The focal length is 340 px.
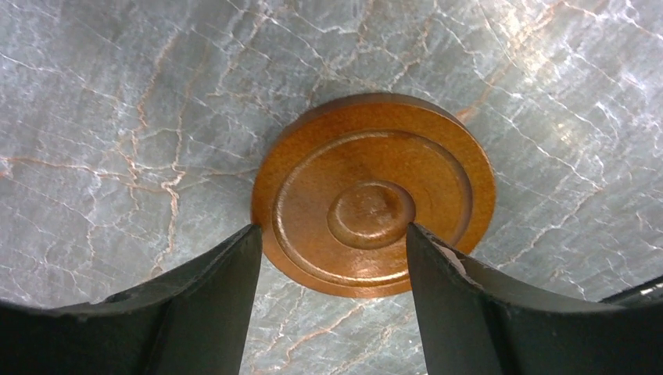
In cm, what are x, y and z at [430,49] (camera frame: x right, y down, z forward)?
(3.4, -5.1, 12.3)

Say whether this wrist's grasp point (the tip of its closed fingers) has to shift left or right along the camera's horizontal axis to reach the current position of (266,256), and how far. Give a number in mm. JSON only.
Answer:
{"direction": "left", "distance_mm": 32}

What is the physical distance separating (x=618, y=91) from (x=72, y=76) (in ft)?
0.693

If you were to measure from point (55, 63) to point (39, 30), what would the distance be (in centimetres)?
1.1

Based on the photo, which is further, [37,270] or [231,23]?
[37,270]

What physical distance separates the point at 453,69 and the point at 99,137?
0.474 feet

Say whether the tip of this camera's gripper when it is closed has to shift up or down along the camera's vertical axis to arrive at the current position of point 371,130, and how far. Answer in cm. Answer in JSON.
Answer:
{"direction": "up", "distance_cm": 4.1}

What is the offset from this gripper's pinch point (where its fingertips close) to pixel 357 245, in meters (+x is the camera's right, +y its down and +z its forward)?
(0.012, 0.009, 0.015)

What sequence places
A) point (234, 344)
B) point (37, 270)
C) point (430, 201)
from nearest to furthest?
point (234, 344) → point (430, 201) → point (37, 270)

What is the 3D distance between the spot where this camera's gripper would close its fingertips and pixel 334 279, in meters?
0.037

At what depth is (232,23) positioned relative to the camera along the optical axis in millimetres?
116

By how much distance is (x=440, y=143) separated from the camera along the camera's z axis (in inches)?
5.34

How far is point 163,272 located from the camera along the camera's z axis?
0.598ft

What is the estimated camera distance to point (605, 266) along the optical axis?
0.192 m

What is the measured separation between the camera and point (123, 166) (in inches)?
5.74

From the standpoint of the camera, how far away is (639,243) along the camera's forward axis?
0.598 ft

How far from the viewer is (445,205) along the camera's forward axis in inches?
6.01

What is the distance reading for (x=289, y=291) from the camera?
195 millimetres

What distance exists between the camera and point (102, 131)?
0.137 m

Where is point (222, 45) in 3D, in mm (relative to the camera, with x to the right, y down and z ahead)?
(-41, -51, 120)

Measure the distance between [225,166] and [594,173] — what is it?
169 mm

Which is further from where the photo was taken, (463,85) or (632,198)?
(632,198)

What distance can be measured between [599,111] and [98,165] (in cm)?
21.3

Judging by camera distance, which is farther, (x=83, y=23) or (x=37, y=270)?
(x=37, y=270)

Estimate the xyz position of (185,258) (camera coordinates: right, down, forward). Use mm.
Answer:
(-79, 37, 177)

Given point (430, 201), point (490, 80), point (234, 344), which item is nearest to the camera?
point (234, 344)

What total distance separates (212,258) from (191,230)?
0.074 metres
